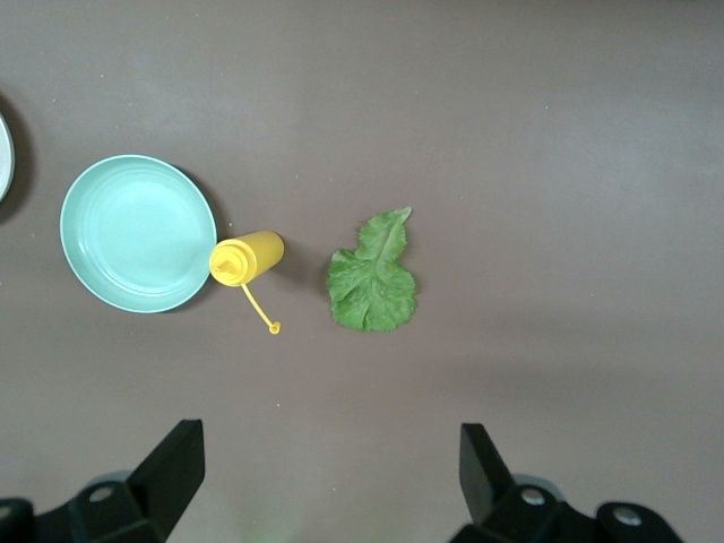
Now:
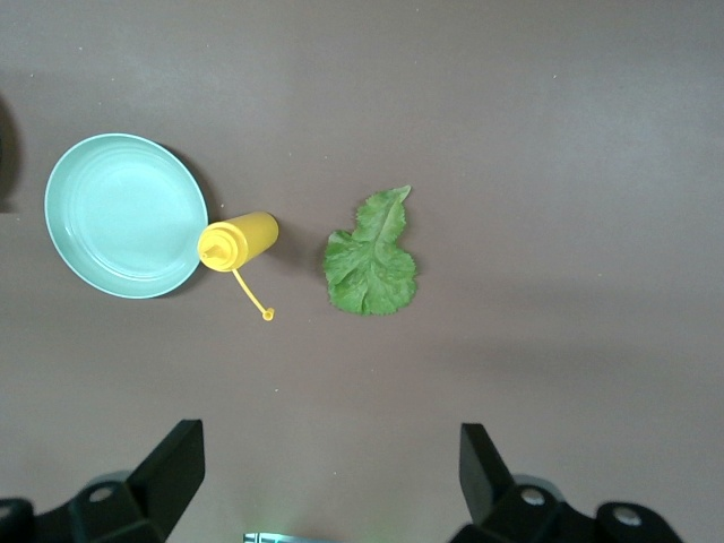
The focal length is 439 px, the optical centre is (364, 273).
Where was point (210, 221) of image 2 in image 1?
[219, 238]
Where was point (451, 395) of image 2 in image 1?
[450, 411]
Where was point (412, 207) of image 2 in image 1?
[412, 228]
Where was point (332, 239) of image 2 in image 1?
[335, 257]
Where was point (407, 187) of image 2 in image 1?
[408, 208]
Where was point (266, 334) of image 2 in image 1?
[271, 348]
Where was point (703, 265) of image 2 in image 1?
[690, 285]
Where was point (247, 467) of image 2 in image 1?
[247, 483]
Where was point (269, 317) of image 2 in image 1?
[276, 330]
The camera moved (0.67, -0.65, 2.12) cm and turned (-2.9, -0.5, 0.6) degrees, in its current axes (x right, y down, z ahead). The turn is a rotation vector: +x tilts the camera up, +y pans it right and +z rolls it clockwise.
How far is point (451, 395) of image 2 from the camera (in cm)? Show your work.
In image 1: (450, 411)
Lens distortion: small
Without the rotation = (450, 411) rotated by (2.9, 0.5, -0.6) degrees = (454, 386)
Parallax in y = 386 - 395 = -9 px, too small to triangulate
Depth by eye ~ 59.0 cm
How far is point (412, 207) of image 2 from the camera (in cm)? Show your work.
In image 1: (412, 228)
Lens distortion: small
Without the rotation = (412, 228) rotated by (2.9, 0.5, -0.6) degrees = (416, 205)
Parallax in x = 416 - 412 = 4 px, too small to triangulate
Depth by eye ~ 53.2 cm
